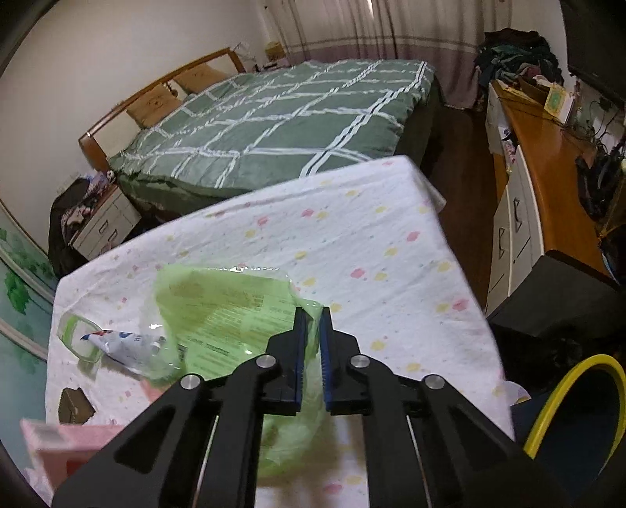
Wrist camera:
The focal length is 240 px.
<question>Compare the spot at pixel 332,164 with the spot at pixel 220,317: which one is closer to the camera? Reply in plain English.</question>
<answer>Comparing how far the spot at pixel 332,164 and the spot at pixel 220,317 are from the camera, the nearer is the spot at pixel 220,317.</answer>
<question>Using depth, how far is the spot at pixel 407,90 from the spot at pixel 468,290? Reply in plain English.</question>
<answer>The Euclidean distance from the spot at pixel 407,90 to the spot at pixel 468,290 measures 1.030m.</answer>
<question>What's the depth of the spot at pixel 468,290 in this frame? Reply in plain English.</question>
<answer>The spot at pixel 468,290 has a depth from the camera of 0.143m.</answer>
